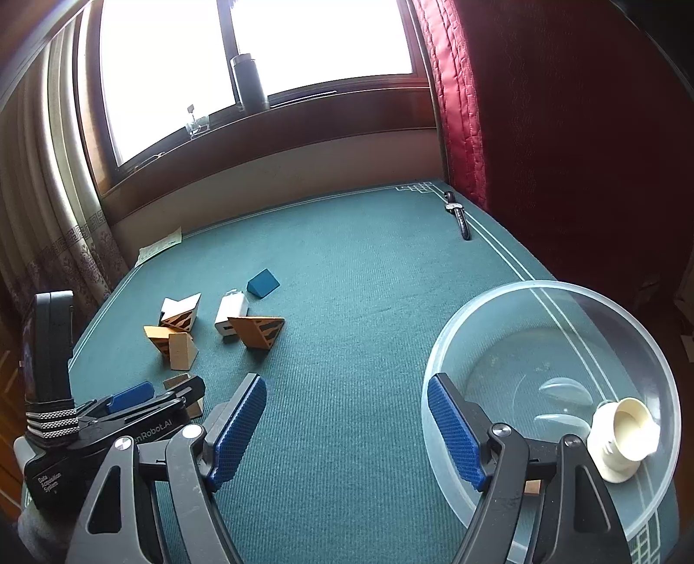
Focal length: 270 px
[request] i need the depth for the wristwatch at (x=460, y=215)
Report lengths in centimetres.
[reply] 35.3 cm
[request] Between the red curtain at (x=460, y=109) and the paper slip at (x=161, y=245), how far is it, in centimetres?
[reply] 72.8 cm
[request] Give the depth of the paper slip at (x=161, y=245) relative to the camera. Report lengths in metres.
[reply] 0.545 m
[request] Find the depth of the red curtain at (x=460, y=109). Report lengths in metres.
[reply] 0.346 m
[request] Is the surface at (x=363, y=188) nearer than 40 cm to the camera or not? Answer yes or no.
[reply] no
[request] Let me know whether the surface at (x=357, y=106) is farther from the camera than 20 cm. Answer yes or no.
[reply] yes
